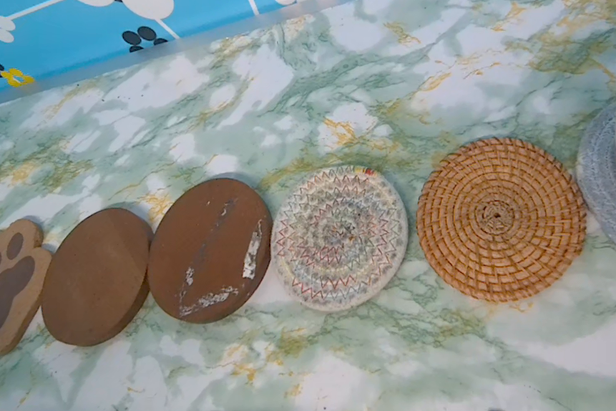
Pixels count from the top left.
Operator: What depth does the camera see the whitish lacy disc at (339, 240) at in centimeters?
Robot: 34.6 centimetres
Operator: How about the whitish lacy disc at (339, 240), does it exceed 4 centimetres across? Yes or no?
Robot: yes
